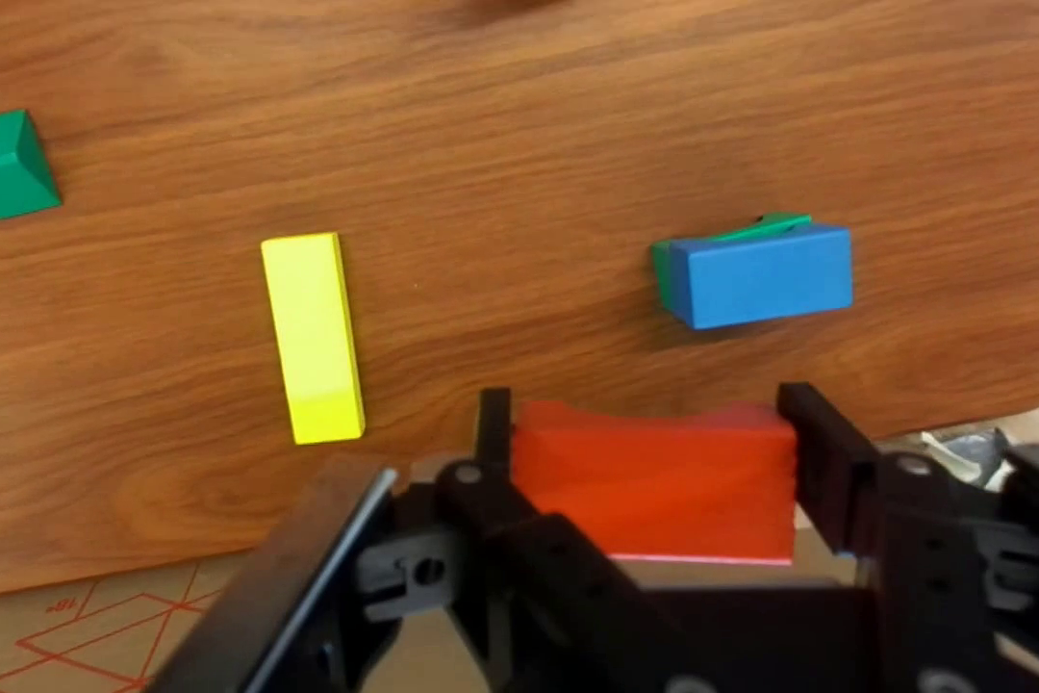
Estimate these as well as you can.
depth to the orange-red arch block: 0.155 metres
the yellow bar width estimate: 0.032 metres
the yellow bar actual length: 0.092 metres
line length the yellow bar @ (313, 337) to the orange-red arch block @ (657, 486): 0.193 metres
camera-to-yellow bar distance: 0.302 metres
